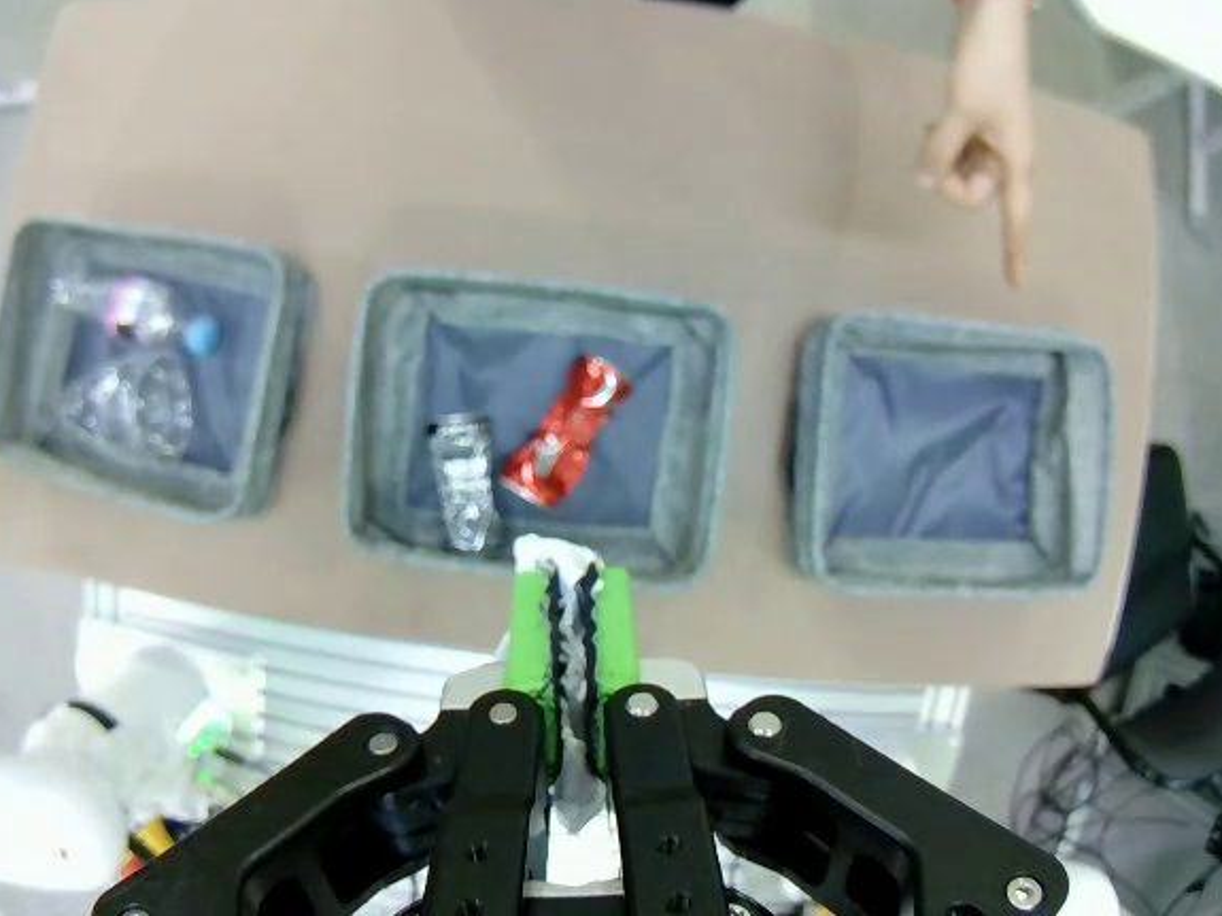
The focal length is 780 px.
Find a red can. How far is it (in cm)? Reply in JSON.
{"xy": [545, 470], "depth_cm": 60.6}
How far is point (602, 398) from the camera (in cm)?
59.6
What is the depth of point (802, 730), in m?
0.098
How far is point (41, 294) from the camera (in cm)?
62.3
